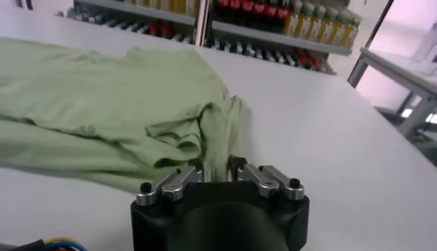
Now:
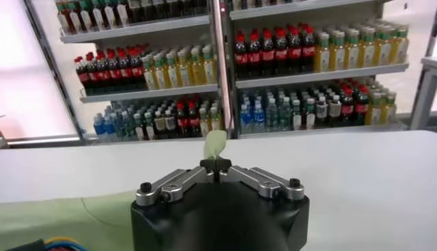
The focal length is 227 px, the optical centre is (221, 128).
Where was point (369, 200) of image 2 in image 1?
[289, 92]
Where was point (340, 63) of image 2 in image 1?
[304, 33]
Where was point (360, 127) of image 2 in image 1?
hidden
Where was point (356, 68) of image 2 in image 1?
[314, 42]
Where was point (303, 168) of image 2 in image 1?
[254, 72]
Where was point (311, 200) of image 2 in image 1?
[254, 85]
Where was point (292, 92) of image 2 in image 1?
[258, 49]
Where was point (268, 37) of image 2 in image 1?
out of view
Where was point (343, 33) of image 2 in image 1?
[313, 7]
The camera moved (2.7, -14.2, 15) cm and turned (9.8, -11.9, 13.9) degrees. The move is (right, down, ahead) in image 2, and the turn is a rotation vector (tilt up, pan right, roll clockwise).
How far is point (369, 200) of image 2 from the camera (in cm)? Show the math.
Same point in image 1: (289, 92)
Lens distortion: small
With the camera's turn undone = (289, 92) rotated by (-9.8, 11.9, -13.9) degrees = (335, 107)
Shift in y = 107 - 200 = -93 px
Pixels from centre = 107 - 128 = -21 px
Depth = (focal length × move down - pixels from centre × move ahead) / shift = (227 × (-14.2) - (-21) × 15) / (-93) = (-3223.4 - (-315)) / (-93) = -2908.4 / (-93) = 31.3 cm
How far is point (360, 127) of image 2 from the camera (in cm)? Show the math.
Same point in image 1: hidden, so can't triangulate
Depth ≈ 124.4 cm
